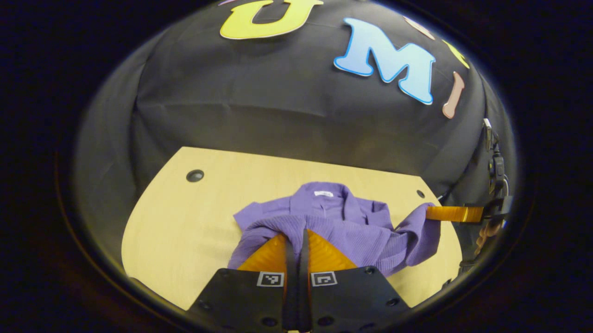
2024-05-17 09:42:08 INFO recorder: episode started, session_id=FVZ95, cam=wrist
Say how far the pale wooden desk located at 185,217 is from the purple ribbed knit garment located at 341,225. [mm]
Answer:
361
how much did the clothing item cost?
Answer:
Can't tell the price from a photo.
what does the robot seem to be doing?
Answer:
It looks like grippers are handling a garment, maybe to fold it or spread it out.
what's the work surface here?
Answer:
It's a pale wooden tabletop with dark fabric hanging behind it.
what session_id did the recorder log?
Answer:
FVZ95
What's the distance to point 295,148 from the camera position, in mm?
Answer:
533
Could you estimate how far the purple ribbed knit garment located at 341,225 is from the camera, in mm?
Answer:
159
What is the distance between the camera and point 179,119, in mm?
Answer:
456
